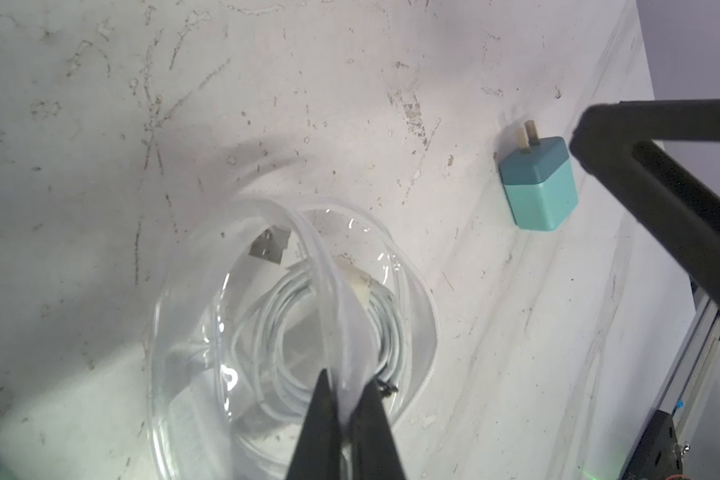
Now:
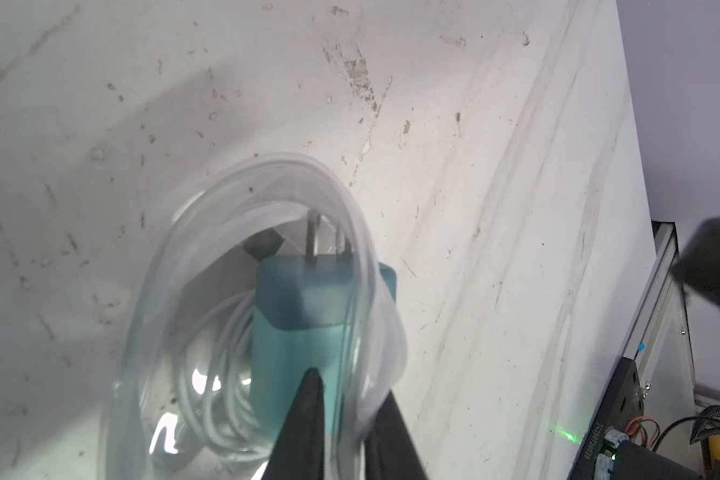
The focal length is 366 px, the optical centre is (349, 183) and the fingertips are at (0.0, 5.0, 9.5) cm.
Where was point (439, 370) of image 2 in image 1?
[470, 379]
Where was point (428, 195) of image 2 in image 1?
[467, 220]
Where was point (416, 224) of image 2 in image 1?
[455, 243]
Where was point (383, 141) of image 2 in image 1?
[431, 170]
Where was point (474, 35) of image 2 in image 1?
[511, 88]
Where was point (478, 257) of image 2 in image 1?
[509, 282]
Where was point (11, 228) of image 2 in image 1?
[176, 206]
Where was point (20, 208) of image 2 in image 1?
[182, 193]
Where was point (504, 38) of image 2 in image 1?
[537, 91]
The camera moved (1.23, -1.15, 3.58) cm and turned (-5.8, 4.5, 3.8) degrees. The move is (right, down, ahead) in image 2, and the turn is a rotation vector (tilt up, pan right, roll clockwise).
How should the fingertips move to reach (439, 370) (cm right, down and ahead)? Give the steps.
Match in image 1: (470, 379)
Lens distortion: small
With the camera's turn undone = (470, 379) rotated by (5.8, -4.5, -3.8) degrees = (445, 323)
Disparity in y = 323 - 370 = -47 px
Pixels from centre = 323 - 183 = 140 px
Depth = (focal length * move down - pixels from centre * move ahead) / disparity = (366 * (-1.15) - 140 * 3.58) / (-47) = (-420.9 - 501.2) / (-47) = -922.1 / (-47) = 19.6 cm
Right of the camera ≈ 4.8 cm
Down from the camera ≈ 9.4 cm
From the fingertips = (right, down, depth) - fingertips = (4.8, 9.4, 19.6) - (0.0, 5.0, 9.5) = (4.8, 4.4, 10.1) cm
Between the fingers? no
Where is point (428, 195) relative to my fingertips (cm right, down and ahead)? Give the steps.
Match in image 1: (467, 220)
Lens distortion: small, but non-square pixels can throw off triangulation
Depth by eye ≈ 18.9 cm
Right of the camera = (x - centre x) * depth / focal length = (428 - 349) * 18.9 / 366 = 4.1 cm
Down from the camera = (y - centre y) * depth / focal length = (195 - 183) * 18.9 / 366 = 0.6 cm
From the fingertips = (right, down, depth) - fingertips = (4.1, 0.6, 18.9) - (0.0, 5.0, 9.5) = (4.1, -4.4, 9.4) cm
Between the fingers? no
